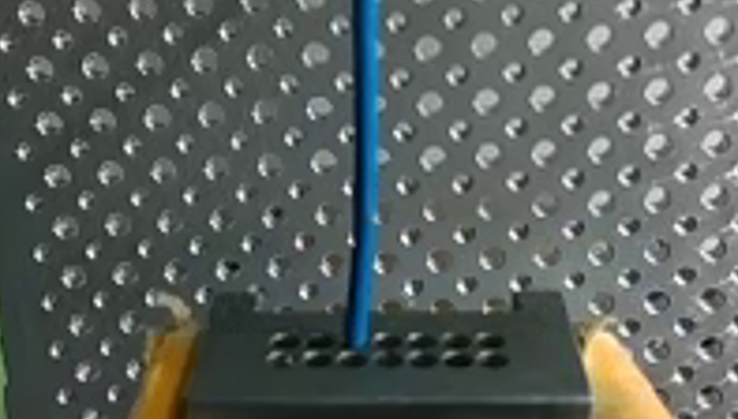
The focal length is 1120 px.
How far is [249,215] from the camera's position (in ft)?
1.378

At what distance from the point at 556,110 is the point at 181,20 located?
5.39 inches

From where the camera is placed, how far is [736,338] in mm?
425

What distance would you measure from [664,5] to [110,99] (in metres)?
0.199

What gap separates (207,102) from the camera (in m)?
0.409

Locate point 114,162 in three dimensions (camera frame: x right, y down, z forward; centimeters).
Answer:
(-9.4, -1.7, 41.8)

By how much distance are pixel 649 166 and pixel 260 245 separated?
146mm

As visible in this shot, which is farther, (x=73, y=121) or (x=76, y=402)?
(x=76, y=402)

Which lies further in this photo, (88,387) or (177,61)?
(88,387)

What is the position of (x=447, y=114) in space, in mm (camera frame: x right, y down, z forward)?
(28, -34, 404)

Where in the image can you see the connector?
[387,394]

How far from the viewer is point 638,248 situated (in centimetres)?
41.6

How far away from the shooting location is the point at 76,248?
0.427 meters

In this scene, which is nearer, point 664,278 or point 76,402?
point 664,278

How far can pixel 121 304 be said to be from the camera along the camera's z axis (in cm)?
43.4

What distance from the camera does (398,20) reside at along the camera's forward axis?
1.308 ft

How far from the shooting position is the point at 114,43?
15.91 inches

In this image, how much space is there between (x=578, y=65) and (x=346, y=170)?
0.091m
